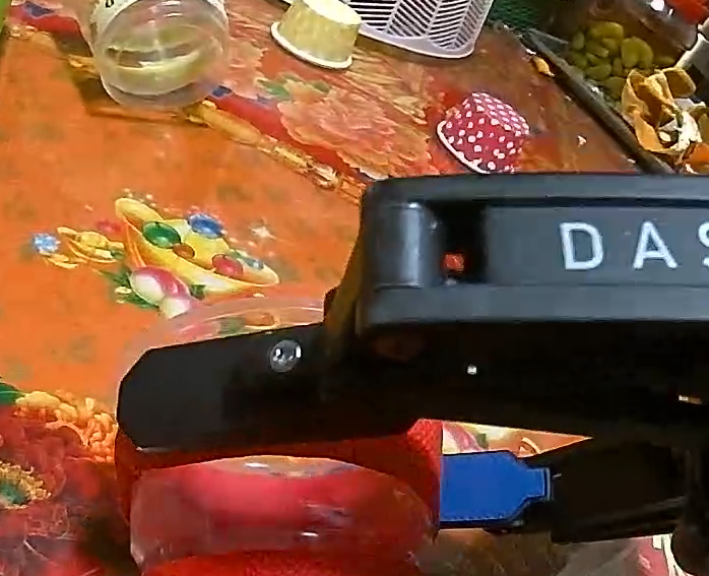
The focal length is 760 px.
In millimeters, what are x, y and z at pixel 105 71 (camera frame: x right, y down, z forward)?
(-93, -86, 273)

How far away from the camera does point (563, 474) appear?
170mm

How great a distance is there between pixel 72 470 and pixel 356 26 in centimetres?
30.4

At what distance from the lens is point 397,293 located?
0.079 meters

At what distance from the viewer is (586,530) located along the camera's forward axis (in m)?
0.160

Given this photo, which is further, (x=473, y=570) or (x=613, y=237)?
(x=473, y=570)

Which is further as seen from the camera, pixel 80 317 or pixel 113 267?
pixel 113 267

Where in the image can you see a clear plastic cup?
[278, 512]

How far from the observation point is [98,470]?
0.173 metres

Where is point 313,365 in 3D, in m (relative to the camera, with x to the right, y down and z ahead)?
(-0.005, 0.010, 0.099)

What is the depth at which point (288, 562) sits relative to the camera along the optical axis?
11.1 cm

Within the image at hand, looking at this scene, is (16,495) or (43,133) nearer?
(16,495)

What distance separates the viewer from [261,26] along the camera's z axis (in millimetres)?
411

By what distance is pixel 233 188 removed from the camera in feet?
0.930

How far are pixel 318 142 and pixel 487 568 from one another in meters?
0.203

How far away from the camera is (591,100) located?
1.948 ft

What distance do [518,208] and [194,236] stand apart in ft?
0.609
